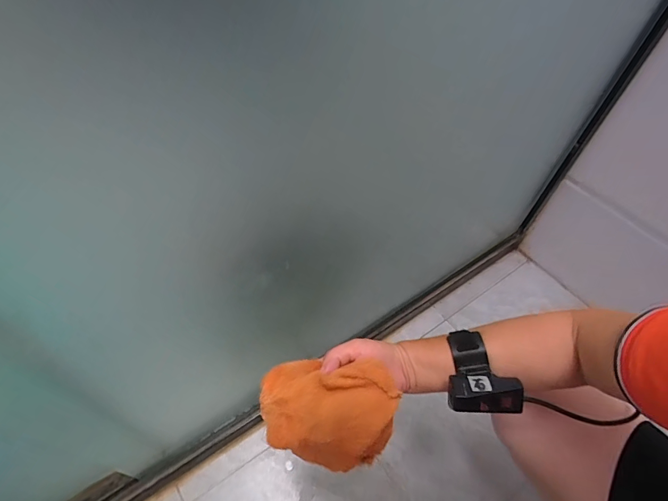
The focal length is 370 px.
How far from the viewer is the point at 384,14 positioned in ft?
1.085

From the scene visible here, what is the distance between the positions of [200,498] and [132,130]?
0.624m

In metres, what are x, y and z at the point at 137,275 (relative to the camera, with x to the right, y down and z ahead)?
(-0.388, 0.049, 0.736)

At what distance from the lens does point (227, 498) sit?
2.002 feet

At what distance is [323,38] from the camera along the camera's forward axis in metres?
0.427

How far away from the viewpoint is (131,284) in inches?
29.01

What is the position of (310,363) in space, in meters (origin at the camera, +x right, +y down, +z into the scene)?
(-0.024, 0.116, 0.382)

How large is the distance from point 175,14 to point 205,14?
59 mm

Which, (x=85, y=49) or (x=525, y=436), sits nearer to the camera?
(x=525, y=436)

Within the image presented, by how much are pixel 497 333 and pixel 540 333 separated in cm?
4.1

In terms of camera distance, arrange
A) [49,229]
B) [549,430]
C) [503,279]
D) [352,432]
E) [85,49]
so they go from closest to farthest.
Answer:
[352,432] < [549,430] < [85,49] < [49,229] < [503,279]

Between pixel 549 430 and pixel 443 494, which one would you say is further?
pixel 443 494

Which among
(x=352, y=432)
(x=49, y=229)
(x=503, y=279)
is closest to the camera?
(x=352, y=432)

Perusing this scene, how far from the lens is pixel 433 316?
2.673 feet

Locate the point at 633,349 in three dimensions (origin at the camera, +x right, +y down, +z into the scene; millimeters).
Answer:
(228, 75, 284)

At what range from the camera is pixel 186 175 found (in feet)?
2.283

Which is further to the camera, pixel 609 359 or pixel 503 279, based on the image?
pixel 503 279

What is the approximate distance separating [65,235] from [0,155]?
15.8 centimetres

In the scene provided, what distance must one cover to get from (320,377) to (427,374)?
125 mm

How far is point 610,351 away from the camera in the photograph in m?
0.348

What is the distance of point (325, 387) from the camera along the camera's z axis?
0.355 metres

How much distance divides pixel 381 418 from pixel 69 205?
65.9 cm

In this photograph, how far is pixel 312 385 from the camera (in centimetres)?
35.0
